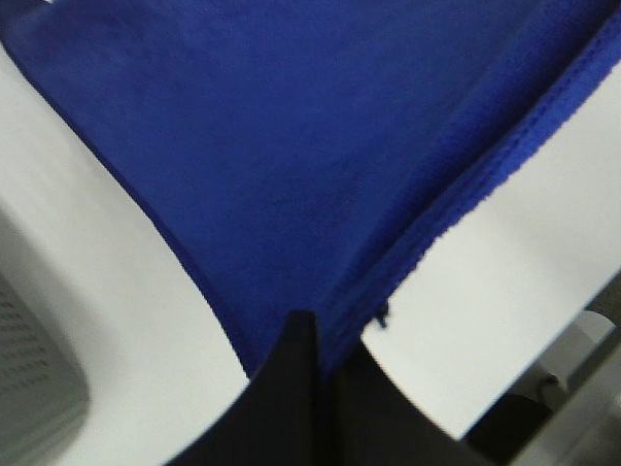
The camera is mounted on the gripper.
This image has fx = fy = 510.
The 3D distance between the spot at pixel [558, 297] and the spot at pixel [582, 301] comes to 2 centimetres.
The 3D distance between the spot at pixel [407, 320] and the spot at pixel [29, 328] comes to 29 centimetres.
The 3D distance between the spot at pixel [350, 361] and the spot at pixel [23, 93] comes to 46 centimetres.
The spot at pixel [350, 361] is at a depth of 9 centimetres.
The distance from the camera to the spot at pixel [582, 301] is 43 centimetres.
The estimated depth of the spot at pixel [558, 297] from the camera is 43 centimetres.
